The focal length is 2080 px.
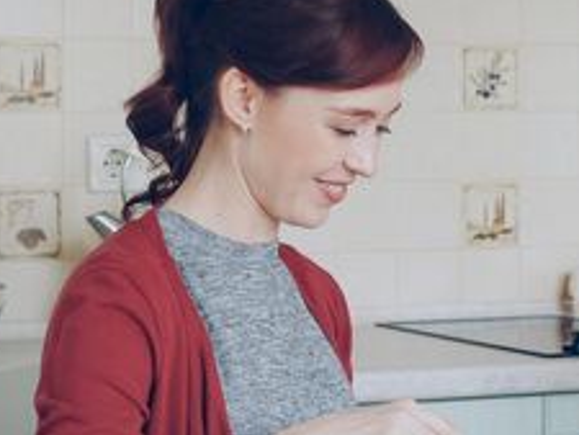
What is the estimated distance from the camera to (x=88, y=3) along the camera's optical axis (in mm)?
3288

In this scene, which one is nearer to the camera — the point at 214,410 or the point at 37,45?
the point at 214,410

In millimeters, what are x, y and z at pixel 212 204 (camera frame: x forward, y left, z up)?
(2063, 76, 13)

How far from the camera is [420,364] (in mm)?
2954

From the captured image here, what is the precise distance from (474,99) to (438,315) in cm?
37

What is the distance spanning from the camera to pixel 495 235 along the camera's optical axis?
3537mm

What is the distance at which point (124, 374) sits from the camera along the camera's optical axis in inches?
73.4

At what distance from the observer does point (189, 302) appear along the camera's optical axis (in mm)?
1971

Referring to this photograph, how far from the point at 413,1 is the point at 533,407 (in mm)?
807

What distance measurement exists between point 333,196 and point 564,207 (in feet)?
5.18

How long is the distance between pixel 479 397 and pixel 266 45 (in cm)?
109

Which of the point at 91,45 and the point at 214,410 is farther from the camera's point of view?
the point at 91,45

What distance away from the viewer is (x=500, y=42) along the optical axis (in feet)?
11.5

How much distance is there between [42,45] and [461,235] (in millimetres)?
780

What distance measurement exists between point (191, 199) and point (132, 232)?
0.30 feet

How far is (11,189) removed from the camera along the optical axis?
3.27m

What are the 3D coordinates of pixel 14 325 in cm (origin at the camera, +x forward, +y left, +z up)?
(328, 43, -17)

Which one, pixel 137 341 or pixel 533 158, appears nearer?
pixel 137 341

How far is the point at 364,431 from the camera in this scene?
1767 mm

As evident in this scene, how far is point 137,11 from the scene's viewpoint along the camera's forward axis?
332cm

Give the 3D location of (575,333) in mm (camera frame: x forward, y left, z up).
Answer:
(3181, -438, -178)
